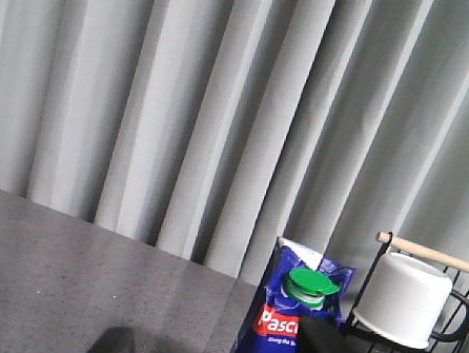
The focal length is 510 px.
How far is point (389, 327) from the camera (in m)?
0.610
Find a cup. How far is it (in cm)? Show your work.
Position in the image: (407, 292)
Edge pixels: (369, 282), (466, 330)
Span in pixels = sqrt((466 - 369)^2 + (330 - 282)^2) = 108 px
Physical span ≈ 12.8 cm
Depth = focal length * physical span / span in pixels = 510 * 12.8 / 108 = 60.4 cm
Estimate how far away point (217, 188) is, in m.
0.819
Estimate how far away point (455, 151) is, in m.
0.758
